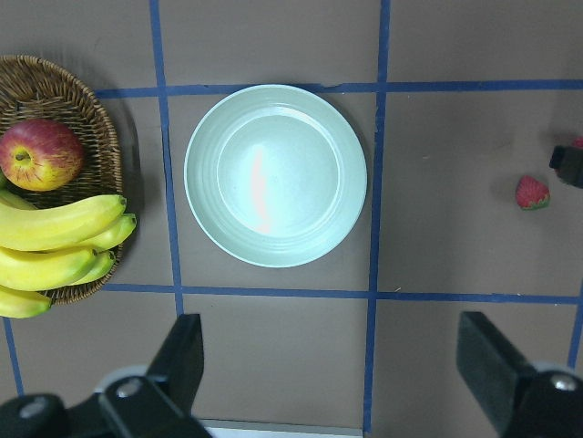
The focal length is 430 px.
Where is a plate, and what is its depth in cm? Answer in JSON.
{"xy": [276, 168], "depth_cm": 47.4}
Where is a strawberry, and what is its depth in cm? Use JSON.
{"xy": [533, 195], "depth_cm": 43.6}
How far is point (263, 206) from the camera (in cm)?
48.6
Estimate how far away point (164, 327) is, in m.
0.546
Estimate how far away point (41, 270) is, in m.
0.445
